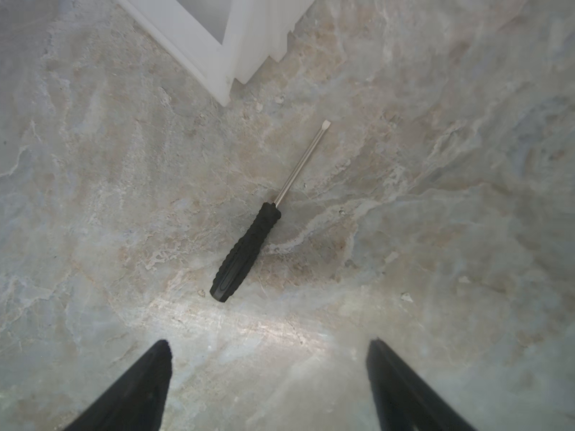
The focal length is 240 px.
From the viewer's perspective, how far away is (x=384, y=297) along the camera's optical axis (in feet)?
0.593

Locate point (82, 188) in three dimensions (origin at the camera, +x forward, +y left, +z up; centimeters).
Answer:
(18.8, 16.5, 2.1)

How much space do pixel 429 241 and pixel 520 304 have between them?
76 mm

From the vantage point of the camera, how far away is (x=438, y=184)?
180 millimetres

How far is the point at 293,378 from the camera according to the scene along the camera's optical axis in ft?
0.598

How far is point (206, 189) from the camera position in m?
0.185

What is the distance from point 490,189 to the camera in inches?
7.04

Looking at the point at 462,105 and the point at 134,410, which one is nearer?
the point at 134,410

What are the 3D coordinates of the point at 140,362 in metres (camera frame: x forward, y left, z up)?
(0.078, 0.048, -0.045)

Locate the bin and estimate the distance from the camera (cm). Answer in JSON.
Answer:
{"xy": [204, 49], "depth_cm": 14.0}

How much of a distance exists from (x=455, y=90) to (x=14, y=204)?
353mm

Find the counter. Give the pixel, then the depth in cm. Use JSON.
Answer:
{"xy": [55, 186], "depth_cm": 18.9}

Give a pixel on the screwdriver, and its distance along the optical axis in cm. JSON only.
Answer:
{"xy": [249, 246], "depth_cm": 17.1}

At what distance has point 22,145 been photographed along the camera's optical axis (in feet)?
0.622

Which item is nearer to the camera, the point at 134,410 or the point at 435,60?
the point at 134,410

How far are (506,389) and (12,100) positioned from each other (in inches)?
17.12

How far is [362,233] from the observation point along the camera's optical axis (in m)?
0.181

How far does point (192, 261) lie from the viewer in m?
0.185

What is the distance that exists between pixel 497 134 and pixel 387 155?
0.257 ft
